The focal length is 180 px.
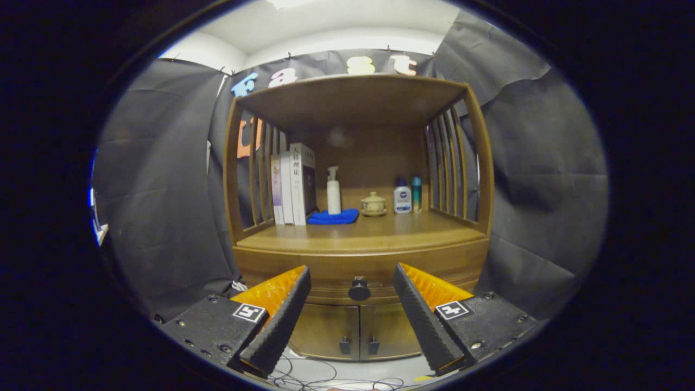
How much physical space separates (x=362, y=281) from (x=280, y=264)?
15.8 cm

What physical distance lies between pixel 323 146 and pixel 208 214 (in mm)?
944

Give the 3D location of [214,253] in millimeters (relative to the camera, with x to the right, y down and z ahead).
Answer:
(-952, 435, 854)

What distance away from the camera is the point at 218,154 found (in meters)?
0.869

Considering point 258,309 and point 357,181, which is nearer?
point 258,309

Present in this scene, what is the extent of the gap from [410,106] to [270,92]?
0.380 m

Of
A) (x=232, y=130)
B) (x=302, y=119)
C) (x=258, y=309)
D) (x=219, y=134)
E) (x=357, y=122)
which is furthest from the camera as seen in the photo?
(x=219, y=134)

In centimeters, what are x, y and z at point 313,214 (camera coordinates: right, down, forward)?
(-11.6, 5.3, 51.2)

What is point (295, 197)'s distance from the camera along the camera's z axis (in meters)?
0.487

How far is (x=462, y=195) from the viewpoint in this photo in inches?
15.04

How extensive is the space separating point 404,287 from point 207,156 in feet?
4.447

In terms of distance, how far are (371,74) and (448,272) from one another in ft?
1.596

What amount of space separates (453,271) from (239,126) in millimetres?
594

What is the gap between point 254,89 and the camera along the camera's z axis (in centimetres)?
98.3

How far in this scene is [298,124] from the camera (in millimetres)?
535

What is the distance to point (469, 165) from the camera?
0.859m

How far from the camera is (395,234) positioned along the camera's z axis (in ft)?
1.235

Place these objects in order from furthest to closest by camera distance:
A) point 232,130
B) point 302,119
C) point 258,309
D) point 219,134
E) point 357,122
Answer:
point 219,134, point 357,122, point 302,119, point 232,130, point 258,309

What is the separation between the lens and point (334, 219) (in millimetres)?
497

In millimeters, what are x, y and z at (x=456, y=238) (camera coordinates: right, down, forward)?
(212, 92, 303)

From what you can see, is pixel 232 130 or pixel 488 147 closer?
pixel 488 147

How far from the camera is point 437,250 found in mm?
278

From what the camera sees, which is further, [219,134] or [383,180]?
[219,134]
